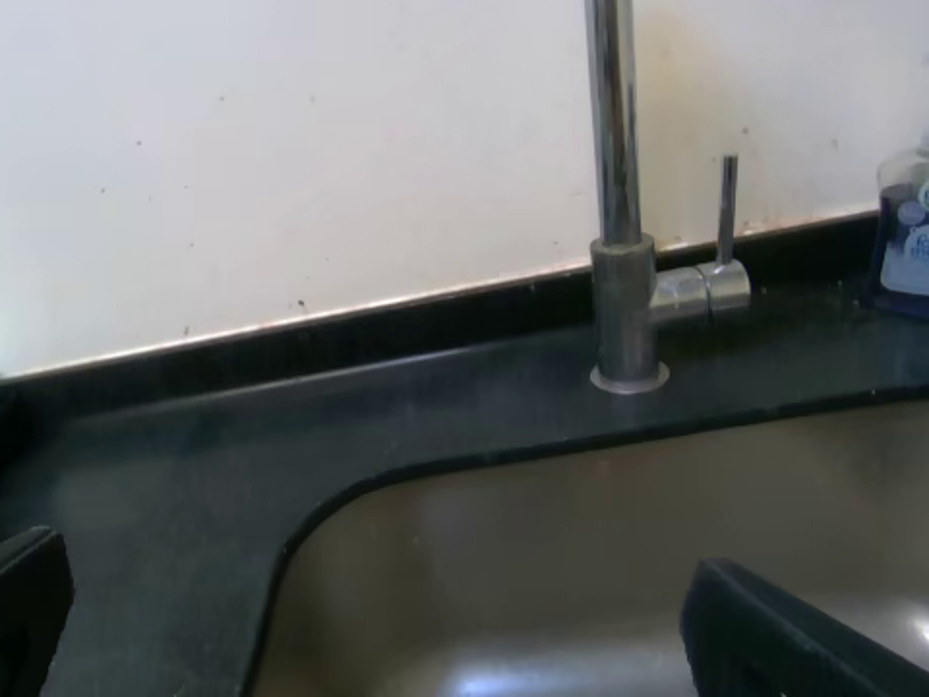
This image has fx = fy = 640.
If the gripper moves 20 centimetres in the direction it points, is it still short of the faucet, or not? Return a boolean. true
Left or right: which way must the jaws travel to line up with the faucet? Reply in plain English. In the photo, the faucet is found to the right of the gripper.
